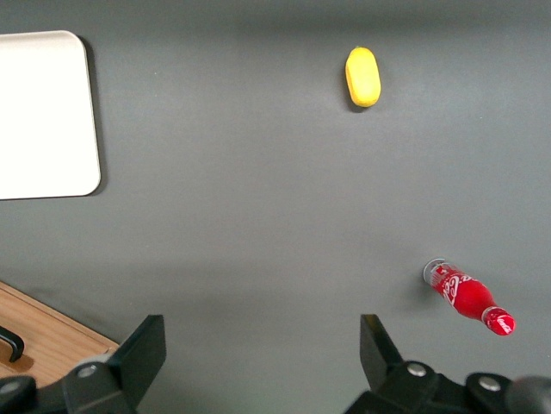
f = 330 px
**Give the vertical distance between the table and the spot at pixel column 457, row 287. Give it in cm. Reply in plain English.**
Its height is 10.9cm.

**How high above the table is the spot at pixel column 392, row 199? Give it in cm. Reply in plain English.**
It's 0.0cm up.

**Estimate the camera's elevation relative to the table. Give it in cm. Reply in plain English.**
The camera is at 55.0cm.

